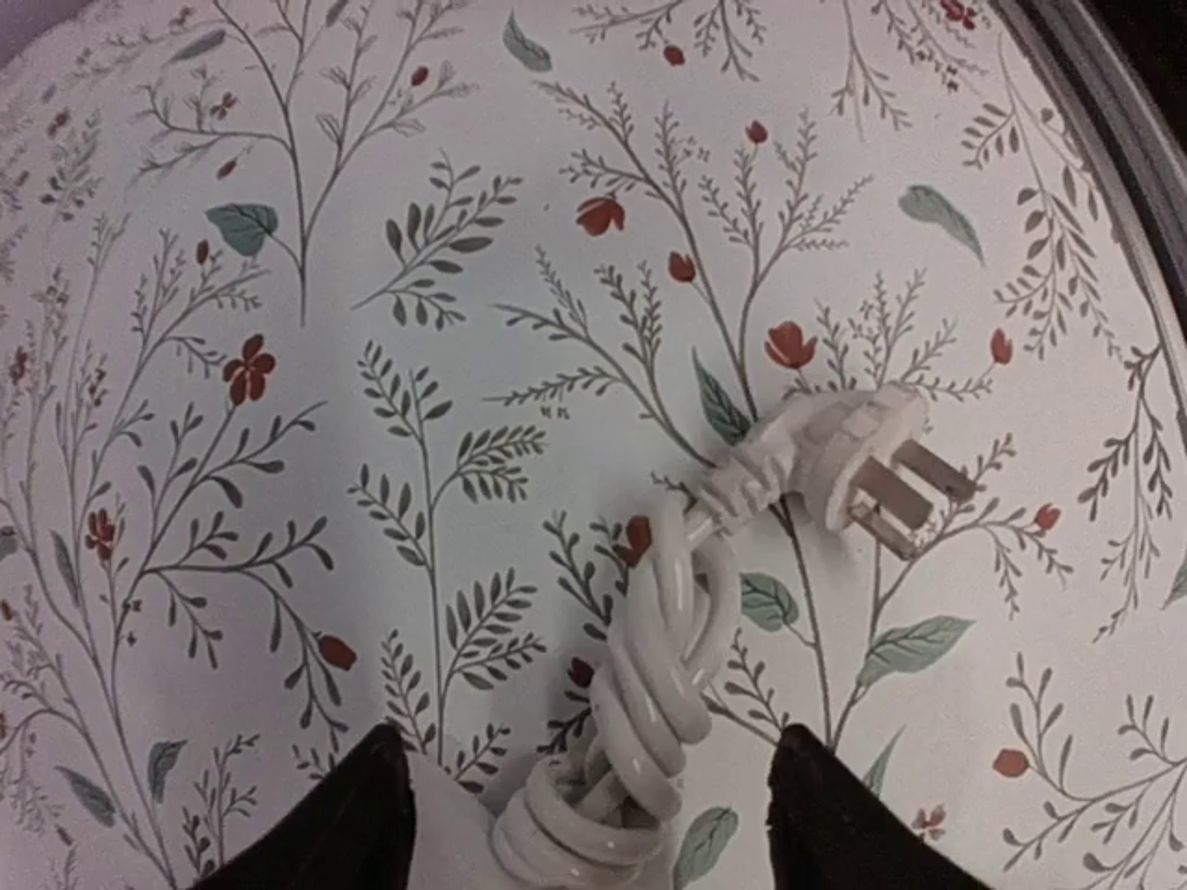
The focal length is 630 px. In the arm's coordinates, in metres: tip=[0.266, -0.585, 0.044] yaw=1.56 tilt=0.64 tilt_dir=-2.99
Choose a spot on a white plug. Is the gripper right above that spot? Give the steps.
White plug: at (835, 449)
Spot straight below the gripper: (598, 741)
Gap right in the picture ≈ 0.044 m
Gap up in the picture ≈ 0.053 m
Picture right, in the arm's axes = (cos(yaw), sin(yaw)) = (cos(1.56), sin(1.56)) = (0.011, 1.000)
Picture up, in the arm's axes = (-sin(yaw), cos(yaw)) = (-1.000, 0.011)
Move = gap right × picture right + gap up × picture up = 0.044 × (0.011, 1.000) + 0.053 × (-1.000, 0.011) = (-0.053, 0.045) m
Goal = tip + move = (0.266, -0.585) + (-0.053, 0.045) = (0.213, -0.540) m
Length of the move = √((-0.053)² + 0.045²) = 0.070 m
Lined up (within 0.02 m)? 0.070 ≥ 0.02, so no
